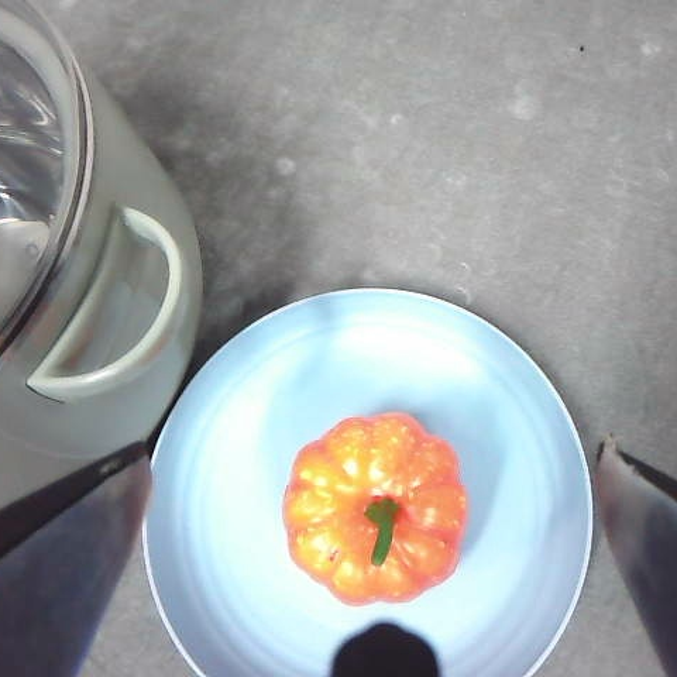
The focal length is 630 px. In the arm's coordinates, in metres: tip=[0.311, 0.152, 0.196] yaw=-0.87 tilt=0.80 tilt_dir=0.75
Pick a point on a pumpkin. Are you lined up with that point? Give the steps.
Pumpkin: at (377, 505)
Spot straight below the gripper: (388, 534)
Offset right in the image ≈ -0.004 m
Offset up in the image ≈ 0.010 m
Image right, in the arm's axes = (cos(yaw), sin(yaw)) = (cos(-0.87), sin(-0.87)) = (0.645, -0.764)
Image up, in the arm's axes = (-sin(yaw), cos(yaw)) = (0.764, 0.645)
Move = offset right * image right + offset up * image up = -0.004 * (0.645, -0.764) + 0.010 * (0.764, 0.645) = (0.005, 0.010) m
Target = tip + move = (0.311, 0.152) + (0.005, 0.010) = (0.316, 0.162) m
Distance to move = sqrt(0.005^2 + 0.010^2) = 0.011 m
Lined up (within 0.02 m)? 0.011 < 0.02, so yes
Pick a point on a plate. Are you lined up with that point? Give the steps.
Plate: at (505, 409)
Spot straight below the gripper: (388, 534)
Offset right in the image ≈ 0.057 m
Offset up in the image ≈ 0.064 m
Image right, in the arm's axes = (cos(yaw), sin(yaw)) = (cos(-0.87), sin(-0.87)) = (0.645, -0.764)
Image up, in the arm's axes = (-sin(yaw), cos(yaw)) = (0.764, 0.645)
Move = offset right * image right + offset up * image up = 0.057 * (0.645, -0.764) + 0.064 * (0.764, 0.645) = (0.086, -0.002) m
Target = tip + move = (0.311, 0.152) + (0.086, -0.002) = (0.397, 0.150) m
Distance to move = sqrt(0.086^2 + (-0.002)^2) = 0.086 m
Lined up (within 0.02 m)? 0.086 >= 0.02, so no
